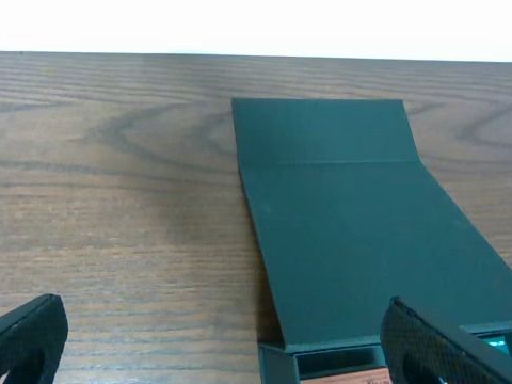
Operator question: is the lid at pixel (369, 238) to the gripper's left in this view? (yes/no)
No
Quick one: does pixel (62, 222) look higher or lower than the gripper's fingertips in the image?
Higher
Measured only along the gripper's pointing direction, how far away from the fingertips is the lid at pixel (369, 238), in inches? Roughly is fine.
7 inches
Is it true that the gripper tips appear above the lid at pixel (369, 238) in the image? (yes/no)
No
